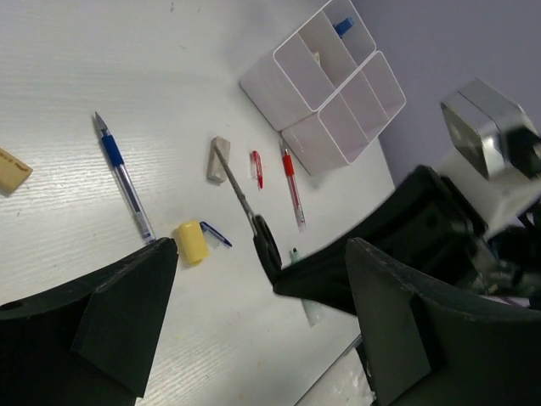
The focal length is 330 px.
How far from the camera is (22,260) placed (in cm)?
24.3

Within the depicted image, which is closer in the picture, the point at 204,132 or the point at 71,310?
the point at 71,310

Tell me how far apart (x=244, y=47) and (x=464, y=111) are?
391mm

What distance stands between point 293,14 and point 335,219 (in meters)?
0.39

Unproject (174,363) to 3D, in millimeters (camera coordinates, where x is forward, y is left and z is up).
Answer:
(301, 88, -147)

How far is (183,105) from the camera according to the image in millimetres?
384

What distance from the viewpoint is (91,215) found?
28.4 centimetres

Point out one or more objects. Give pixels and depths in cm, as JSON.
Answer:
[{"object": "tray", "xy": [264, 87], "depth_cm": 44.4}, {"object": "blue pen", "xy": [122, 181], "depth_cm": 30.9}]

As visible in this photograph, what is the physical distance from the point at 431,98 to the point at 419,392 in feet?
2.46

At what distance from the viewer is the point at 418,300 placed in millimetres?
77

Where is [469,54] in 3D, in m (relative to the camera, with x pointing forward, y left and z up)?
(0.644, -0.389, 0.290)

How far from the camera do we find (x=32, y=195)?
25.7 cm

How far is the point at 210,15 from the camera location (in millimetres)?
454

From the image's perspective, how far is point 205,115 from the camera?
402mm

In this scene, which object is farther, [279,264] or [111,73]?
[111,73]

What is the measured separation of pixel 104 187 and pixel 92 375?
0.25m

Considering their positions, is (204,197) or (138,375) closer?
(138,375)

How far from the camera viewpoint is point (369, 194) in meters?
0.65
